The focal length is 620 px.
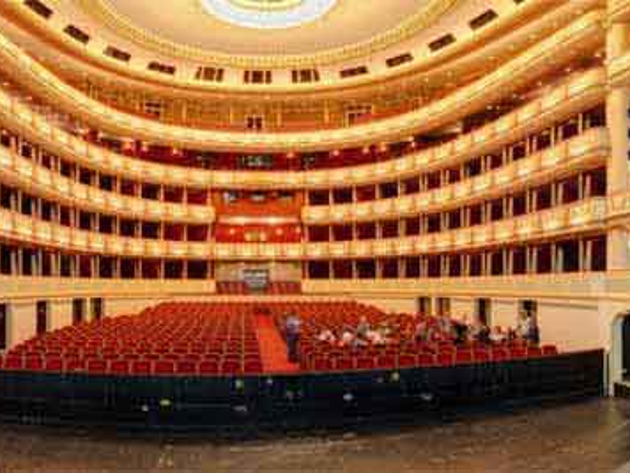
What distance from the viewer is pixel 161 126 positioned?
30.5m

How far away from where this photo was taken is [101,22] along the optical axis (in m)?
25.6

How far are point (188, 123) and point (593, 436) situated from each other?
85.7 feet

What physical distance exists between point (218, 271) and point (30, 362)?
70.7ft

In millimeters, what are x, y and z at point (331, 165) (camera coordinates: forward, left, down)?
(33668, -872, -3815)

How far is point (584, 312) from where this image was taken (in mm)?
17644

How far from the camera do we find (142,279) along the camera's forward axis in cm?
3037

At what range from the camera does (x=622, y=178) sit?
17413mm

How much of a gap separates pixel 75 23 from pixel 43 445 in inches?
815

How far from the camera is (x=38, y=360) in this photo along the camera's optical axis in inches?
475

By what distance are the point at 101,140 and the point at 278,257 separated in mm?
10703

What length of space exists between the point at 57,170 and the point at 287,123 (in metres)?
13.2

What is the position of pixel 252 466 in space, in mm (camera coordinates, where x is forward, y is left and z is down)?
(9188, 937, 3405)

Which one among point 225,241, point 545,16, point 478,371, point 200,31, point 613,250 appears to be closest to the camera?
point 478,371

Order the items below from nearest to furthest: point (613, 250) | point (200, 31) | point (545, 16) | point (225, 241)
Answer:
point (613, 250) < point (545, 16) < point (200, 31) < point (225, 241)

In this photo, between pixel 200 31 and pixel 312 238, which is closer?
pixel 200 31

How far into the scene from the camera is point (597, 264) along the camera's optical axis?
65.8 ft

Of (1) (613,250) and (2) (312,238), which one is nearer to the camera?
(1) (613,250)

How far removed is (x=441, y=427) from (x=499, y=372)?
2.42 meters

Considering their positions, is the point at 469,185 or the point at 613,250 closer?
the point at 613,250

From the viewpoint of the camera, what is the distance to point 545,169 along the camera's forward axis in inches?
834

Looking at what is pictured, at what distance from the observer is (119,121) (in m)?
28.2

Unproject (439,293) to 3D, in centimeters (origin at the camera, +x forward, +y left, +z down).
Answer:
(2740, -538, 246)
